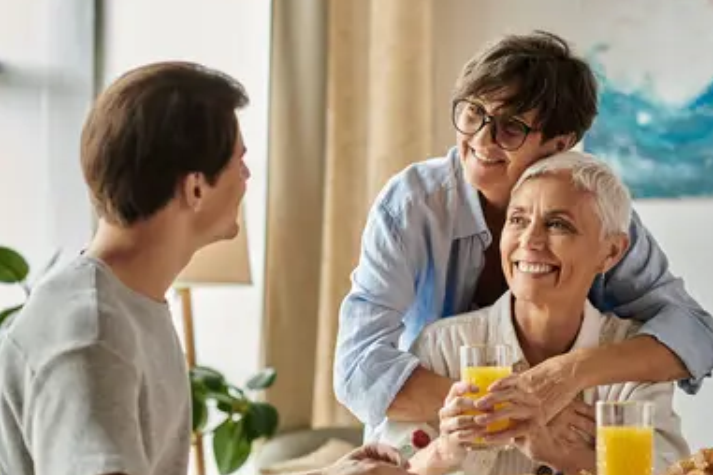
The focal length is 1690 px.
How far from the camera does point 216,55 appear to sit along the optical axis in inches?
194

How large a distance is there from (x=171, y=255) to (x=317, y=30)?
10.6 feet

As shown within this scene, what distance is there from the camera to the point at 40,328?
1712 millimetres

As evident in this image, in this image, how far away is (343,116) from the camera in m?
5.15

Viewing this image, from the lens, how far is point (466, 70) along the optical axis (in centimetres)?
283

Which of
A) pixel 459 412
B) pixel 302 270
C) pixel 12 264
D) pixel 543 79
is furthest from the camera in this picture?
pixel 302 270

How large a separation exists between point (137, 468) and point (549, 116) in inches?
51.8

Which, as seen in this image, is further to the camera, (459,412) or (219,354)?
(219,354)

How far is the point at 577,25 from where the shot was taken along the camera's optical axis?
5.31 m

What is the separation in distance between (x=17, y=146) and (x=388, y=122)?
1.41 m

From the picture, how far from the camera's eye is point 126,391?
5.52 feet

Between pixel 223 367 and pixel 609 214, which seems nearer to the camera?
pixel 609 214

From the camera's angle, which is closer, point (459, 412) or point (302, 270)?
point (459, 412)

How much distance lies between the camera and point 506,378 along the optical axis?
2.42 metres

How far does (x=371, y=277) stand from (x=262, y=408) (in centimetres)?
163

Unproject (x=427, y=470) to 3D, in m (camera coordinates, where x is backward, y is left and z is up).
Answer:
(-2.42, -0.10, -0.33)

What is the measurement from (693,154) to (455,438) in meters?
2.92

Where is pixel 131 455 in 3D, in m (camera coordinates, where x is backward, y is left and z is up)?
(-1.64, 0.22, -0.21)

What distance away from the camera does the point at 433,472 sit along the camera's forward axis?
2.42m

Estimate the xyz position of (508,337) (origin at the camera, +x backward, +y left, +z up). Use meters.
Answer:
(-2.67, -0.24, -0.16)

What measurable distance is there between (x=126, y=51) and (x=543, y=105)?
2.08 metres

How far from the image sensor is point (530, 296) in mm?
2646

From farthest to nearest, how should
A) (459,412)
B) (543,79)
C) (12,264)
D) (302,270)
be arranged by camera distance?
(302,270)
(12,264)
(543,79)
(459,412)
